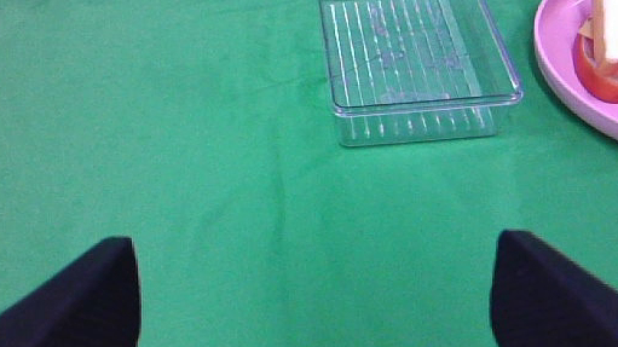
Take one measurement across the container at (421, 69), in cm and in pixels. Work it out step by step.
Real span ≈ 14.1 cm
Edges: (326, 53), (497, 31)
Span in pixels = √((497 − 326)² + (53 − 31)²) = 172 px
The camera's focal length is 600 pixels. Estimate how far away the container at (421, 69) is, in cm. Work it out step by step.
Depth = focal length × real span ÷ span in pixels = 600 × 14.1 ÷ 172 = 49.2 cm
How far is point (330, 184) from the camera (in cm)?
42.6
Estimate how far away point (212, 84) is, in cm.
49.5
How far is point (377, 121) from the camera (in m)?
0.42
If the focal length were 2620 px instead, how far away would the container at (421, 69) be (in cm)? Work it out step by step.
Depth = focal length × real span ÷ span in pixels = 2620 × 14.1 ÷ 172 = 214.8 cm
